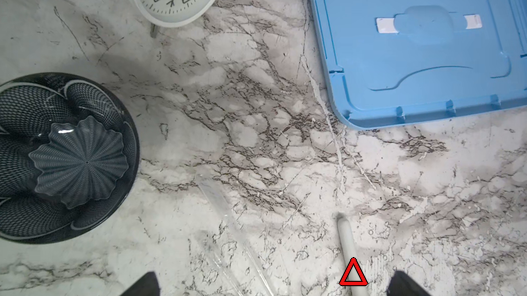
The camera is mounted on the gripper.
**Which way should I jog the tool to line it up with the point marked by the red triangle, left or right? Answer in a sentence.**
I'd say right.

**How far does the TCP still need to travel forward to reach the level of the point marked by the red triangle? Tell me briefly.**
103 mm more.

